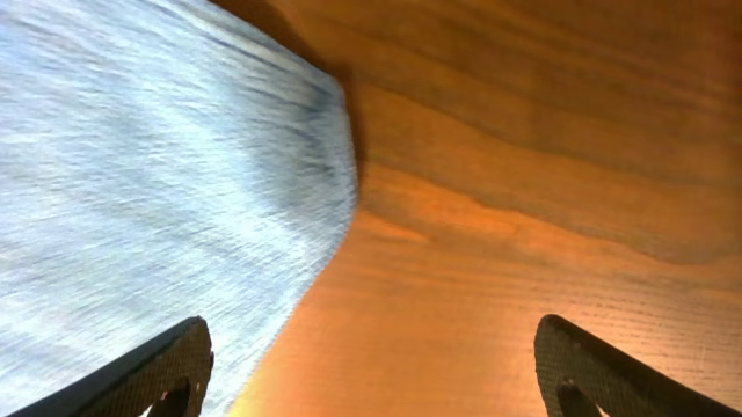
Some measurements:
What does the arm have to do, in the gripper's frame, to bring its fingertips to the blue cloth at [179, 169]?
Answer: 2.5 in to the left, 1.2 in up, 1.9 in forward
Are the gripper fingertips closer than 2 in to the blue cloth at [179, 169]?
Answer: No
